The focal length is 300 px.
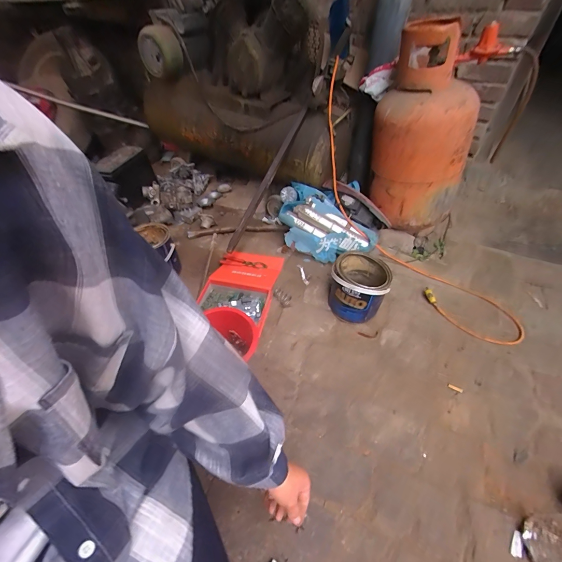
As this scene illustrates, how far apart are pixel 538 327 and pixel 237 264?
3.019 ft

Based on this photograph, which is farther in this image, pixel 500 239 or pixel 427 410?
pixel 500 239

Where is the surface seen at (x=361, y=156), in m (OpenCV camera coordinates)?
(0.333, -0.517, 1.236)

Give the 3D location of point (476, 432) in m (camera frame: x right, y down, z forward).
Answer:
(0.435, 0.336, 0.660)

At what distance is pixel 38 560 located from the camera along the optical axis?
0.280 metres

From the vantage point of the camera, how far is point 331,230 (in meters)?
1.029

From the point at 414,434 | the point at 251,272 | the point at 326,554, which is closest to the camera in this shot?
the point at 326,554

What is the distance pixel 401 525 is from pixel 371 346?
0.384 meters

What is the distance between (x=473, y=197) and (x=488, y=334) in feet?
2.400

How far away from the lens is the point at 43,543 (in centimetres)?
28.0

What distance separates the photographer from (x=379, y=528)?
0.554 meters

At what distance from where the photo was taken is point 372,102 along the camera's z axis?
104.9cm

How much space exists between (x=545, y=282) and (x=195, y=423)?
1.110 meters

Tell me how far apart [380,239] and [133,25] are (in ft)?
4.896

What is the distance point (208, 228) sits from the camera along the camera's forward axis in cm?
120.4

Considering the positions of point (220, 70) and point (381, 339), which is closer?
point (381, 339)

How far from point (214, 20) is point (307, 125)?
0.487m

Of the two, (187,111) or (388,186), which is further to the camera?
(187,111)

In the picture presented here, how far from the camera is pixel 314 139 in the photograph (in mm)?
1065

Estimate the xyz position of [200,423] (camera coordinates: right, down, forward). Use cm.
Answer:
(-9.8, 17.4, 36.2)

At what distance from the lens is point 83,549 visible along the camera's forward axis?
26.6 cm

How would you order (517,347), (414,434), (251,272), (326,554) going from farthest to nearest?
(251,272) → (517,347) → (414,434) → (326,554)

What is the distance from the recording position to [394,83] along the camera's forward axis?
1.024 metres
